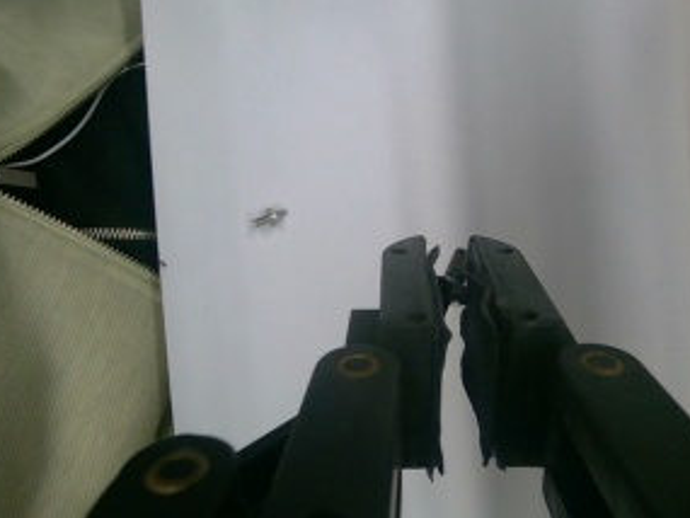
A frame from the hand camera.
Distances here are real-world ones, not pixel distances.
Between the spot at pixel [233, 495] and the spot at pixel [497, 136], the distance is 23 cm.
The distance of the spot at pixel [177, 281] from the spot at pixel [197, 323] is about 2 cm.
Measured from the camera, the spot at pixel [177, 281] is 26 cm away.
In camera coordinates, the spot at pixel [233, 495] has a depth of 6 cm.
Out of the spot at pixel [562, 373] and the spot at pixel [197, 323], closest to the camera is the spot at pixel [562, 373].
